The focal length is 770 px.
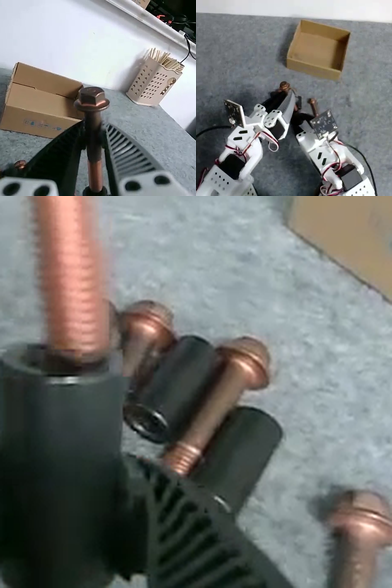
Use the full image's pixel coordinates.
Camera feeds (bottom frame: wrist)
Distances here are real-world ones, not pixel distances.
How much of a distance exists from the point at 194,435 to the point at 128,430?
0.90 inches

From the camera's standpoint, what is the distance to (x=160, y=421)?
0.237 m

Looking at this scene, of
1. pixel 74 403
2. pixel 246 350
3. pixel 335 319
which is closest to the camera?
pixel 74 403

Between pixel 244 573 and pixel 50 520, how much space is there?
29 mm

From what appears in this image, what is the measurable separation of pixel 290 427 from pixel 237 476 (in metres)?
0.036

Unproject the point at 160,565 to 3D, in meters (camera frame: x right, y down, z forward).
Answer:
(-0.005, 0.022, 0.101)

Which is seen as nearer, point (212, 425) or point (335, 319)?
point (212, 425)

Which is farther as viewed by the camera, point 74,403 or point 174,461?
point 174,461

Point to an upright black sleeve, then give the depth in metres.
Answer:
(53, 427), 0.105 metres

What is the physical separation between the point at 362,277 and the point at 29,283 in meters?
0.125

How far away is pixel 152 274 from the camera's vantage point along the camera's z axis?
28.8 centimetres

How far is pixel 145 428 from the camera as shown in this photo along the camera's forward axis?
9.55 inches

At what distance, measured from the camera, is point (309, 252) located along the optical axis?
12.04 inches

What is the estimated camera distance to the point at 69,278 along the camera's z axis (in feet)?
0.336

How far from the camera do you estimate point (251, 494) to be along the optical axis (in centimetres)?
24.0

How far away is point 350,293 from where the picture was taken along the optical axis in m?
0.296

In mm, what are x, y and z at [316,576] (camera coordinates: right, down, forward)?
(33, 52, 228)

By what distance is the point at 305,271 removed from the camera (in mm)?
300
